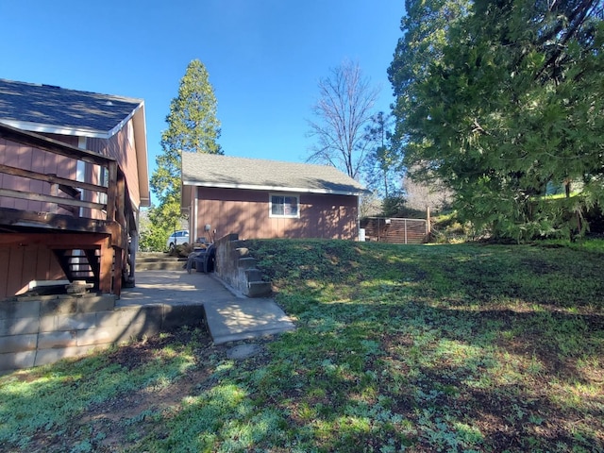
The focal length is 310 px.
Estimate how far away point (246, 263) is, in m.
5.719
